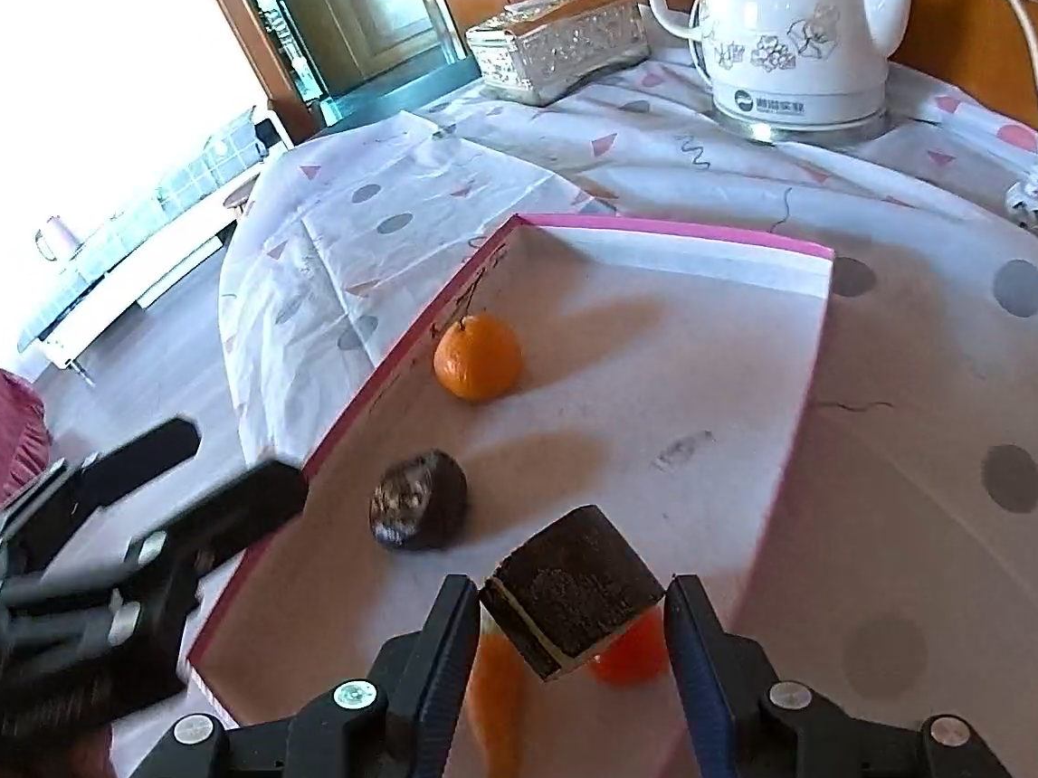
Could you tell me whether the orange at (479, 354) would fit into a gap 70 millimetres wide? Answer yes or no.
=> yes
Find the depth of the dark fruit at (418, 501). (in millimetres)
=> approximately 212 millimetres
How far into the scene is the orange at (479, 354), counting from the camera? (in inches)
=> approximately 9.7 inches
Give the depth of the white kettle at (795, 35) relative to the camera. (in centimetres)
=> approximately 28.3 centimetres
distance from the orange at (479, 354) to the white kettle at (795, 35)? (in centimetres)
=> approximately 31.0 centimetres
